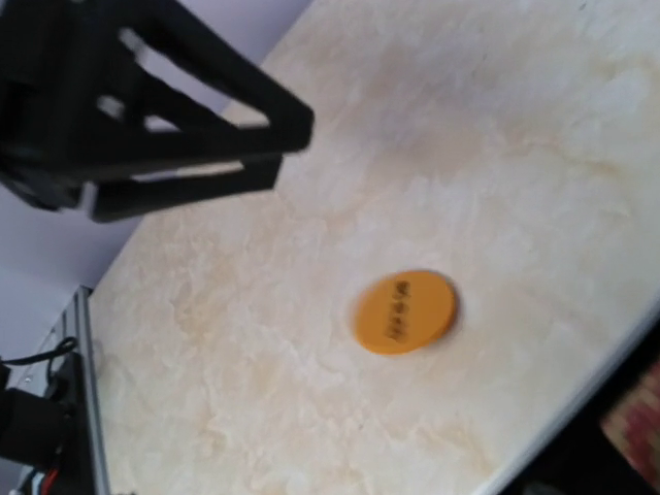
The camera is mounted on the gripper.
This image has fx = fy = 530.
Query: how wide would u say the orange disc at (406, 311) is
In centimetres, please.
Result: 5.3 cm
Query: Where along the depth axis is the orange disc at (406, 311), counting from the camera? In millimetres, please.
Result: It's roughly 239 mm from the lens.
